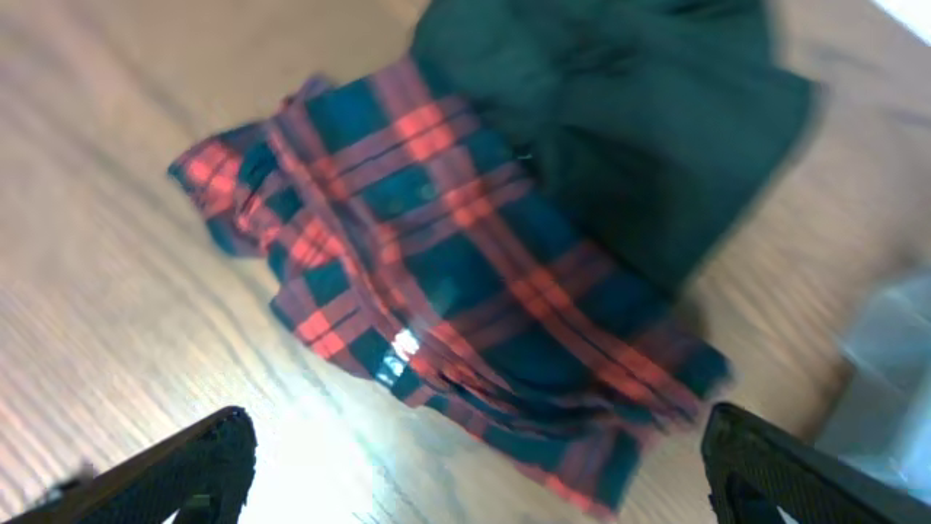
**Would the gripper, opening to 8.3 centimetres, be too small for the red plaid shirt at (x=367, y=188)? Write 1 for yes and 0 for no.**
1

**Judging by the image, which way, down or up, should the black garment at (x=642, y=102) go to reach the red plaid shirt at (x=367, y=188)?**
Down.

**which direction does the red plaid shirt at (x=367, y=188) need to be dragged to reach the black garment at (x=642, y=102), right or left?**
Right.

